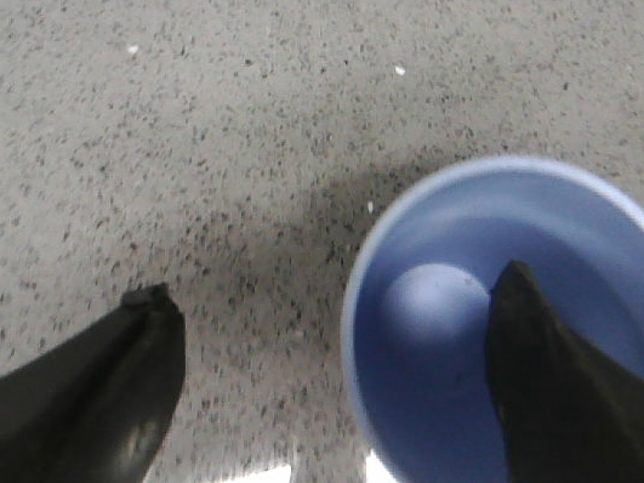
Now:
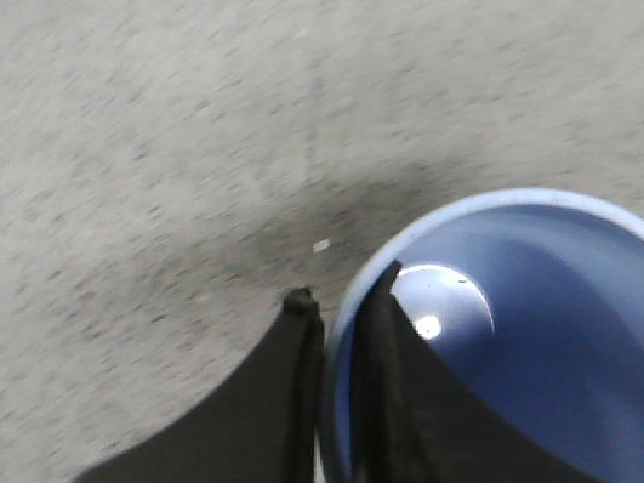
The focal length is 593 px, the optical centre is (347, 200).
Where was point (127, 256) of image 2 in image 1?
[179, 206]
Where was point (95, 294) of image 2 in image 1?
[145, 242]
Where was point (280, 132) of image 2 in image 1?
[337, 90]
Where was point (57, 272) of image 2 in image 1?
[107, 218]
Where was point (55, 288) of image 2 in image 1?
[104, 234]
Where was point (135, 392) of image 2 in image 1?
hidden
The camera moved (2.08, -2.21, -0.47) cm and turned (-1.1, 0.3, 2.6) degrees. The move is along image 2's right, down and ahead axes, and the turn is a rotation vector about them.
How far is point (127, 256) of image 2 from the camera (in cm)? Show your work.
Match in image 1: (179, 206)
Lens distortion: small
Corrected for the turn = (179, 206) rotated by (1.1, -0.3, -2.6) degrees = (176, 202)
Disparity in y = 202 - 256 = -54 px
Pixels from centre = 202 - 200 = 2 px
Depth = (focal length × move down - pixels from centre × move ahead) / disparity = (593 × (-2.21) - 2 × (-0.47)) / (-54) = (-1310.53 - (-0.94)) / (-54) = -1309.59 / (-54) = 24.3 cm
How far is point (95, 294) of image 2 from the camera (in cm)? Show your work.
Match in image 1: (145, 242)
Lens distortion: small
Corrected for the turn = (145, 242) rotated by (1.1, -0.3, -2.6) degrees = (144, 240)
Disparity in y = 240 - 294 = -54 px
Pixels from centre = 240 - 200 = 40 px
Depth = (focal length × move down - pixels from centre × move ahead) / disparity = (593 × (-2.21) - 40 × (-0.47)) / (-54) = (-1310.53 - (-18.8)) / (-54) = -1291.73 / (-54) = 23.9 cm
